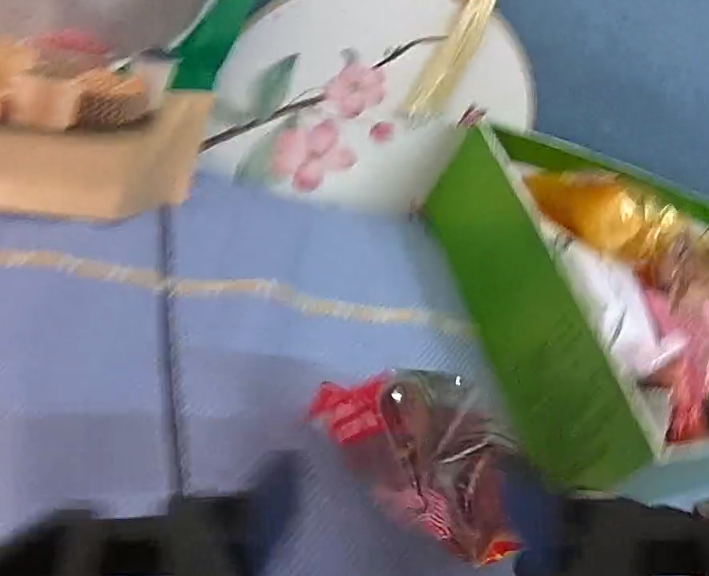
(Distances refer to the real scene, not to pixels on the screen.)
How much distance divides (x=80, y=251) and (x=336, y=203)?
0.15m

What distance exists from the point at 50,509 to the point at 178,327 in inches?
3.47

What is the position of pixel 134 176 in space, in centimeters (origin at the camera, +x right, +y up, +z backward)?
(-9.3, 4.8, -23.7)

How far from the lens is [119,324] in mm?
208

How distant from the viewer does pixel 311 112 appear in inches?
12.00

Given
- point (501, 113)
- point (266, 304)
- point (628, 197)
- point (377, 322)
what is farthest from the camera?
point (501, 113)

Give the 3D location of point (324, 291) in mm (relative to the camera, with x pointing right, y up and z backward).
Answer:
(-14, -1, -272)

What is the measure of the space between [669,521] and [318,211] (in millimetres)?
256

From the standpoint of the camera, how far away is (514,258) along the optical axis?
0.28 meters

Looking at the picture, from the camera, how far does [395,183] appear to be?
13.59 inches

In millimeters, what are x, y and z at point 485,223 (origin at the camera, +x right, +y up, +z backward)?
(67, 34, -302)

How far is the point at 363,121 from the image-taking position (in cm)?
31.7

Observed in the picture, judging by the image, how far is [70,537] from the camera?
0.08 metres

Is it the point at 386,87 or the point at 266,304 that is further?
the point at 386,87

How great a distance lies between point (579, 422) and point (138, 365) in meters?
0.18

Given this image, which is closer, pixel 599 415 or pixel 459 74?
pixel 599 415

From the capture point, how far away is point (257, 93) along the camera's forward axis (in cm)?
28.9

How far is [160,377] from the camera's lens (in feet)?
0.66

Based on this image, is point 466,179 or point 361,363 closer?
point 361,363

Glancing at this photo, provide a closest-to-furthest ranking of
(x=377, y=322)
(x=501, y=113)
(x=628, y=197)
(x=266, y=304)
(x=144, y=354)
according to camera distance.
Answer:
(x=144, y=354), (x=266, y=304), (x=377, y=322), (x=628, y=197), (x=501, y=113)

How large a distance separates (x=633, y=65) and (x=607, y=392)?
0.825ft

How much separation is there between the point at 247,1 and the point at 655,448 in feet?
0.81

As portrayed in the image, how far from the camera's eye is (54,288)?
0.668ft
